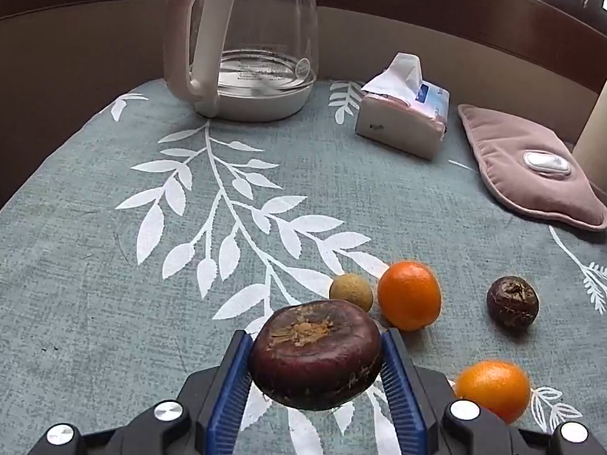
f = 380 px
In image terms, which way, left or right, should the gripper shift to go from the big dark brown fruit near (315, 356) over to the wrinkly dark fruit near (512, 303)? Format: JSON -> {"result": "right"}
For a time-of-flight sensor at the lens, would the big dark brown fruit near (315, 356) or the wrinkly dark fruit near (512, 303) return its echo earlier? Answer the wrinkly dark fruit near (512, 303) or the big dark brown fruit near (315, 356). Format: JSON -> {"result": "the big dark brown fruit"}
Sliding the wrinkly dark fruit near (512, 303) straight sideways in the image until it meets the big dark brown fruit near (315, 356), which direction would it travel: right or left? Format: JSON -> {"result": "left"}
